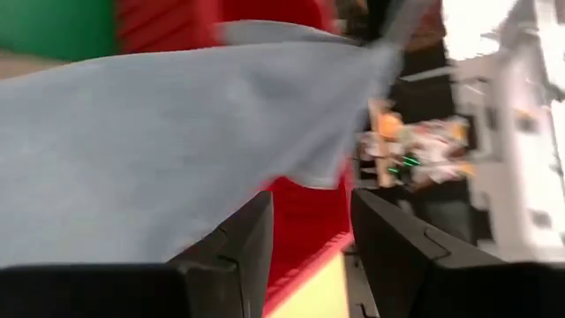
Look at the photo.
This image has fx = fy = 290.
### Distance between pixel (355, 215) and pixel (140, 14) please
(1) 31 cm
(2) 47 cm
(2) 47 cm

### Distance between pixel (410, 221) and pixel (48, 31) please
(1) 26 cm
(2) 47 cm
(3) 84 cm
(2) 47 cm

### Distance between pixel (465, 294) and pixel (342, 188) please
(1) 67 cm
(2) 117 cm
(1) 67 cm

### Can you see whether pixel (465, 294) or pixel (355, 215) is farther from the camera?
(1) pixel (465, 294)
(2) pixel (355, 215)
(2) pixel (355, 215)

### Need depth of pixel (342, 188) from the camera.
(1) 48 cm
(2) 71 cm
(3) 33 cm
(2) 71 cm

